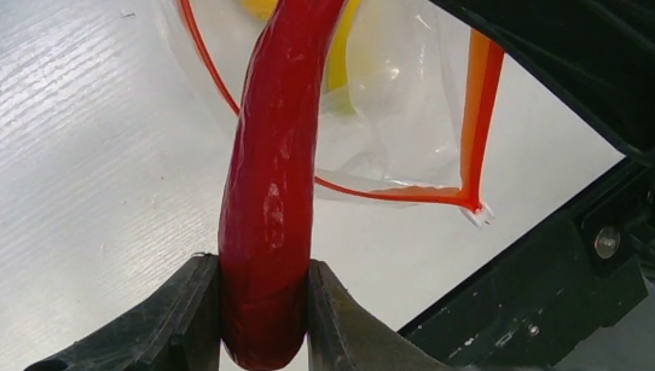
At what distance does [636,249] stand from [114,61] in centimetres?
47.7

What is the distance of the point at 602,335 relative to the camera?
0.526m

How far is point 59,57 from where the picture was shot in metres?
0.302

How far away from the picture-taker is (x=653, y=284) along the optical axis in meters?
0.544

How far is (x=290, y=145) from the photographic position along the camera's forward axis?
0.429ft

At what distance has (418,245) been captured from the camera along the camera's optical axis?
42.4cm

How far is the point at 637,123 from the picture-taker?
0.138 m

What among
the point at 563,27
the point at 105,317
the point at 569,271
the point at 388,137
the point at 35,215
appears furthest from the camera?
the point at 569,271

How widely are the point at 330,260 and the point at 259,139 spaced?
0.273 meters

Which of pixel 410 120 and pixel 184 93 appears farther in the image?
pixel 410 120

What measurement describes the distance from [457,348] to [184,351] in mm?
409

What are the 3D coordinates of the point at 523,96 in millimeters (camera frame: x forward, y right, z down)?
(444, 158, -72)

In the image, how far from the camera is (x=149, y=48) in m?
0.322

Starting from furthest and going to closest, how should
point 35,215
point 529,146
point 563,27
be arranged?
point 529,146 → point 35,215 → point 563,27

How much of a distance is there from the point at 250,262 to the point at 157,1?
24.9cm

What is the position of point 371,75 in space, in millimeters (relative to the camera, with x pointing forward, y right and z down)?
(371, 29, -76)

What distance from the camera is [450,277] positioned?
442 mm

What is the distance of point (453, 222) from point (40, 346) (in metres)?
0.318

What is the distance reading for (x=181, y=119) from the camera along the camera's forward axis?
335 millimetres

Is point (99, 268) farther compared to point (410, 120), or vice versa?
point (410, 120)

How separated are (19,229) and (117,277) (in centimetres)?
6.7

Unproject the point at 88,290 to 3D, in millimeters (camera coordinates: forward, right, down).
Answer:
(324, -155, 68)

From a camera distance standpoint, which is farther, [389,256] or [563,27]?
[389,256]
